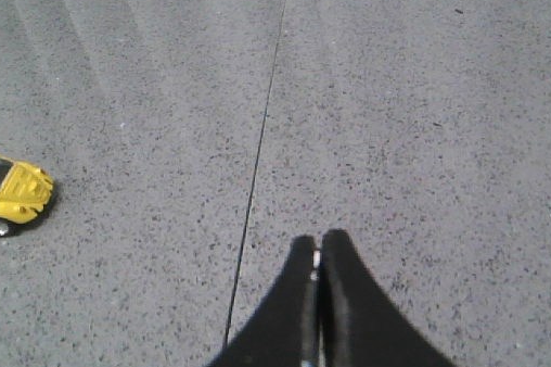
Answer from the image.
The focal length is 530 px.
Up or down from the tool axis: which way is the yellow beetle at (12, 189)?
down
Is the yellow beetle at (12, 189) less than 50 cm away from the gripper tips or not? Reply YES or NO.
YES
